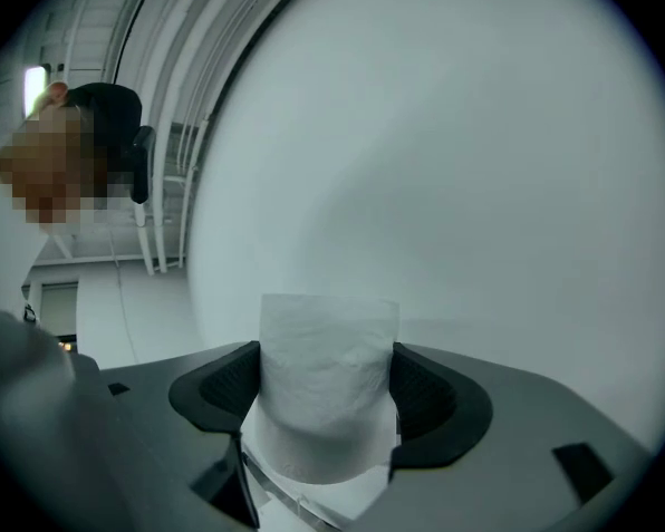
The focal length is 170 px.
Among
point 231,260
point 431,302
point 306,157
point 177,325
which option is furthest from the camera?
point 177,325

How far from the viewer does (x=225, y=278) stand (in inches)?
20.72

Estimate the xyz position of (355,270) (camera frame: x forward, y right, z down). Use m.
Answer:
(0.197, 0.027, 0.005)

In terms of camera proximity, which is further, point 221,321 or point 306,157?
point 221,321

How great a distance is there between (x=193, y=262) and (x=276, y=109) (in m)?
1.437

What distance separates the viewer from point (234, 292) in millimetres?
474

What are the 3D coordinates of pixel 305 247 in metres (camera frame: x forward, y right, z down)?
(0.250, -0.041, -0.029)

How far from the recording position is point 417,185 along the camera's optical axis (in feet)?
0.463

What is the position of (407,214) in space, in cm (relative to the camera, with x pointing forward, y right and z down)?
(15.2, 7.3, -4.9)

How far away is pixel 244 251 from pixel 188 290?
7.053 ft

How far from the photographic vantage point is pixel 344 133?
0.185 meters

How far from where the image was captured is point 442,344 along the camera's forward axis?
0.139 meters

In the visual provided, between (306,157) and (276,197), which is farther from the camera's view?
(276,197)

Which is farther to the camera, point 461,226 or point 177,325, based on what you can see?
point 177,325

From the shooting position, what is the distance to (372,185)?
0.172 metres

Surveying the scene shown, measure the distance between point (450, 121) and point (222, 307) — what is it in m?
0.800

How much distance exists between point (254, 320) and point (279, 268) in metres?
0.191

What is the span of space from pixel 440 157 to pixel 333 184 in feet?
0.423

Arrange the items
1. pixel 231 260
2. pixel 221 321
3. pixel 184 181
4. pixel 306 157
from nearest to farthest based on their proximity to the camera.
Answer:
pixel 306 157 < pixel 231 260 < pixel 221 321 < pixel 184 181

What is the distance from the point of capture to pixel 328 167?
20.8 centimetres

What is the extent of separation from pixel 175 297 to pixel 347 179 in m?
2.468

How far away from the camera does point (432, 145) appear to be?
4.91 inches

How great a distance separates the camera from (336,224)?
0.685 ft
